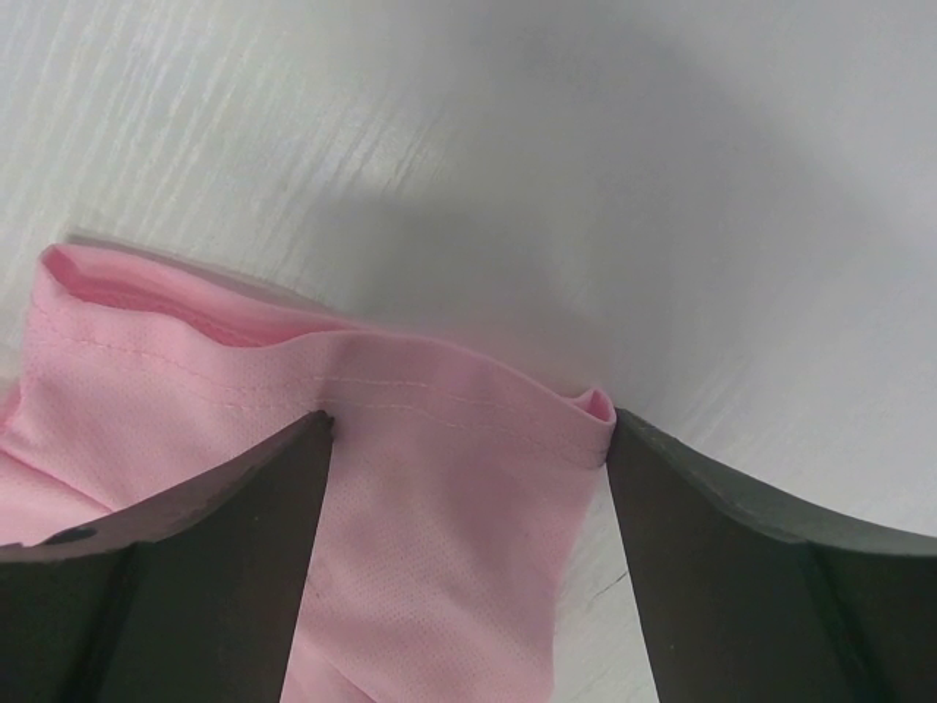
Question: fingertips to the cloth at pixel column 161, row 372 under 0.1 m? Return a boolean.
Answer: True

